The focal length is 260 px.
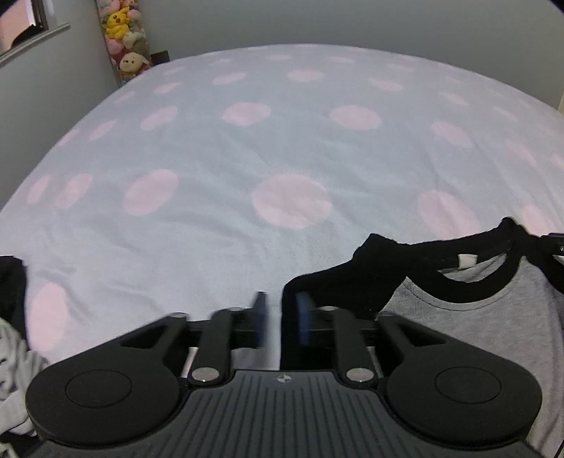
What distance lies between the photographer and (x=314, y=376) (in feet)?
0.200

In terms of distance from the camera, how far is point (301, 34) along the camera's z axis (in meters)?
0.995

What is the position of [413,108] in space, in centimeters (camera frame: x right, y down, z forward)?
(17.7, -17.8, 30.6)

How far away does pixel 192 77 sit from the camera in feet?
1.503

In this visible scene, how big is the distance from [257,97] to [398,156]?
21.8 cm

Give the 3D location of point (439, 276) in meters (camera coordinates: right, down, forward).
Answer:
(0.102, 0.026, 0.152)

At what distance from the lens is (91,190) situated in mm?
249

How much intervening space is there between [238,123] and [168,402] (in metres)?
0.303

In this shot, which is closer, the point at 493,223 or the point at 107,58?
the point at 493,223

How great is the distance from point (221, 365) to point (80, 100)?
1.703 metres

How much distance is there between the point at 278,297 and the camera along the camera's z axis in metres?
0.159

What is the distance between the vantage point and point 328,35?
97.2 cm

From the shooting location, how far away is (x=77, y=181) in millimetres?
270

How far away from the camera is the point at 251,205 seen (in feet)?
0.678

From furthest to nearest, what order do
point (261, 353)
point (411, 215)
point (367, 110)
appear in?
point (367, 110)
point (411, 215)
point (261, 353)

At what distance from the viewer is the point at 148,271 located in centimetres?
17.5

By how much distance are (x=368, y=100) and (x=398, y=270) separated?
268 millimetres

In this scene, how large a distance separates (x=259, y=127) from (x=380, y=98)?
0.185 metres

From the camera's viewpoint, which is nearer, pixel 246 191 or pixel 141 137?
pixel 246 191

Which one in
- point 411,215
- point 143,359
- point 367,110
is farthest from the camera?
point 367,110

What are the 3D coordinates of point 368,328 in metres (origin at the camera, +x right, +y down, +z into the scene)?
(0.029, 0.033, 0.087)

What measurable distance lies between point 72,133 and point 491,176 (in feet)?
2.410

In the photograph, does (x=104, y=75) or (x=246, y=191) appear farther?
(x=104, y=75)
